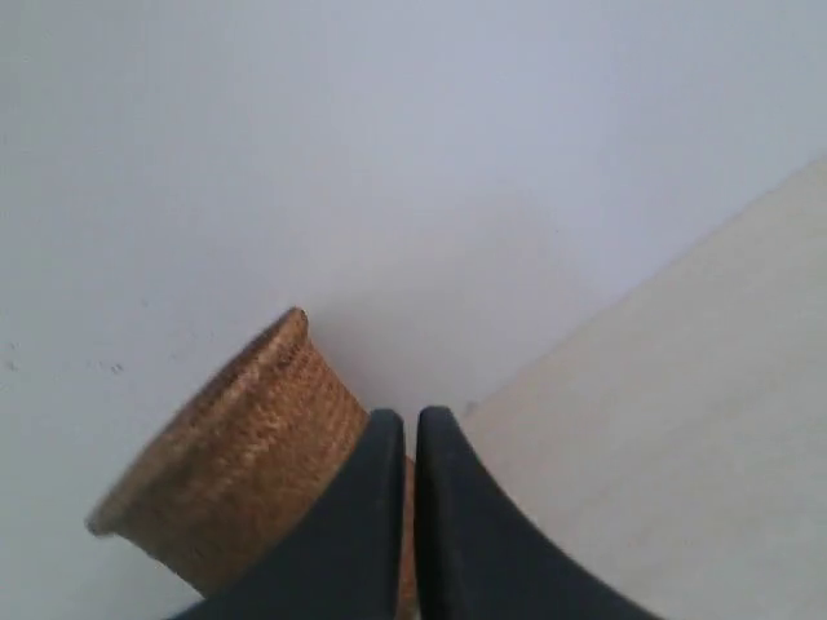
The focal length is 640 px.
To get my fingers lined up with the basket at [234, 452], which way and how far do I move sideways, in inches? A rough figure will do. The lateral move that lines the hand up with the basket at [234, 452] is 5 inches left.
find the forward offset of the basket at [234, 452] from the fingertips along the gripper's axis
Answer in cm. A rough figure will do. In the gripper's forward direction, the gap from the tips to the basket at [234, 452] measures 32 centimeters.
